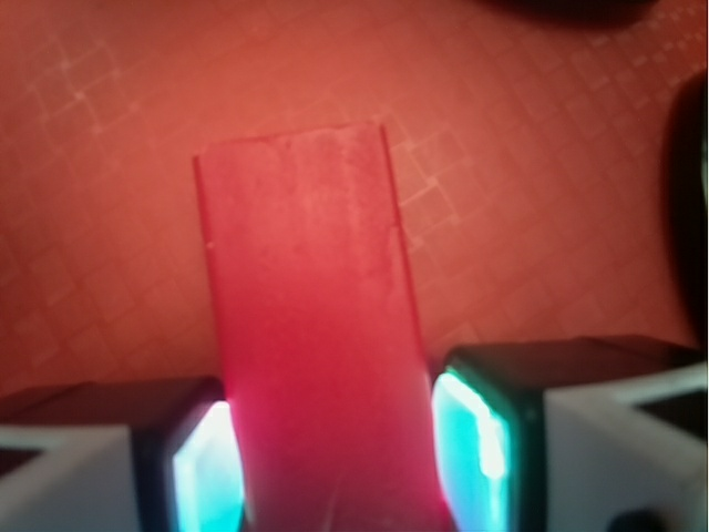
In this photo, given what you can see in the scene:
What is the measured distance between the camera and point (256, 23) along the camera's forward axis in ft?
0.229

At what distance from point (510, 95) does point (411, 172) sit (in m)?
0.027

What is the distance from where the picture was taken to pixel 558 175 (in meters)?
0.071

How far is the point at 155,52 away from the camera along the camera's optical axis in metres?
0.068

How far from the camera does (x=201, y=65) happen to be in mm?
68

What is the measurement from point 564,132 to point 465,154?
0.023 meters

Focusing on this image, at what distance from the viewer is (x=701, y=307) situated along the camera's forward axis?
6.8 centimetres

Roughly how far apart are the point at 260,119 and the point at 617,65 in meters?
0.080

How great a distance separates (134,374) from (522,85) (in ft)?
0.305

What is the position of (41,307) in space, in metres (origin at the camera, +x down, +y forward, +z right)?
(0.006, 0.062, -0.053)

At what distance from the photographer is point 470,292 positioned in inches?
2.66

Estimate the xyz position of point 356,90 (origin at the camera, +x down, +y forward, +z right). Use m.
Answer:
(-0.035, 0.070, 0.004)

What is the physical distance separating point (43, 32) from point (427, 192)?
0.279 ft

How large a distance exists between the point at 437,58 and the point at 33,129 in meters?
0.081

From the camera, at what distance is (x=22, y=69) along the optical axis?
0.066m

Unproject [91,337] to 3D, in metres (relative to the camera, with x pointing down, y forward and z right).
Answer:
(0.012, 0.062, -0.043)

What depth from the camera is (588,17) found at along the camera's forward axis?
76mm

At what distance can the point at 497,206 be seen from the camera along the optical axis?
6.9 cm
